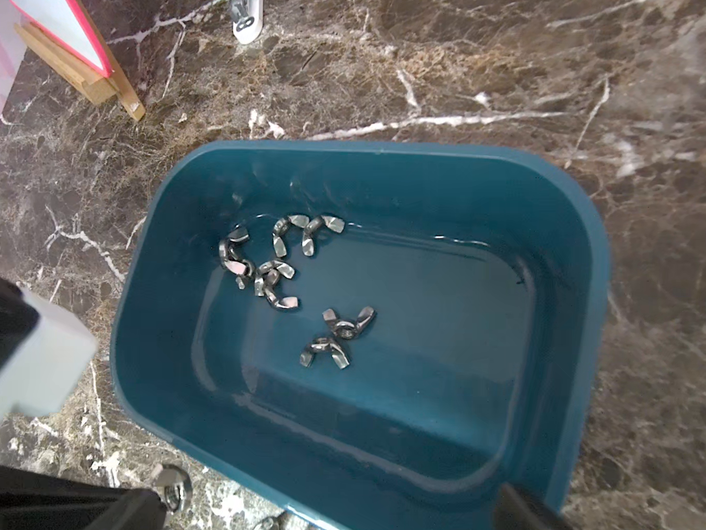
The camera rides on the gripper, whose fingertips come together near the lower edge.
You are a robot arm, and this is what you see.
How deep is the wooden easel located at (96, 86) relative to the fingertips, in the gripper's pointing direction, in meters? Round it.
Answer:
Roughly 0.30 meters
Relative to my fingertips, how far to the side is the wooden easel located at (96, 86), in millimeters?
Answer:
Left by 203 millimeters
